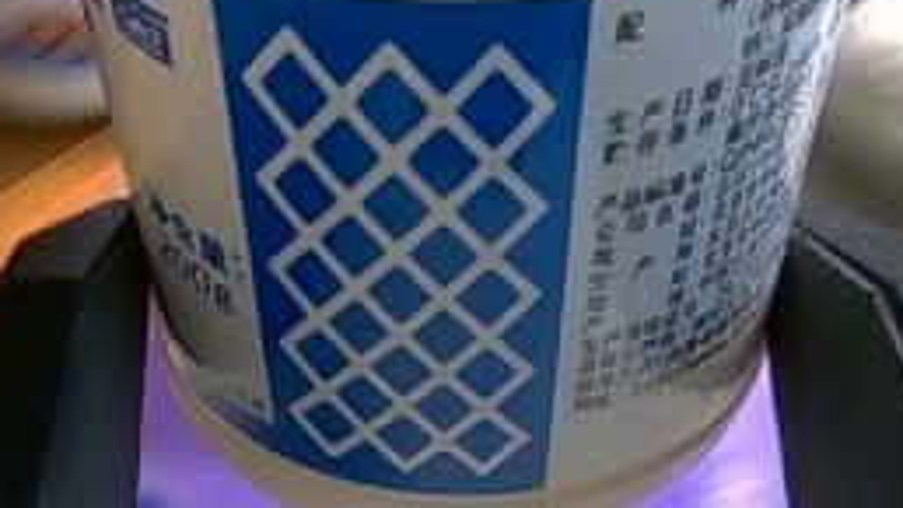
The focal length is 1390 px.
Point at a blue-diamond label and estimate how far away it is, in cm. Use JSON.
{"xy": [470, 232], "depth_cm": 7.9}
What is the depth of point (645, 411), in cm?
9.6
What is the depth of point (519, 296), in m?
0.083
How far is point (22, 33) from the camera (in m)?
0.282
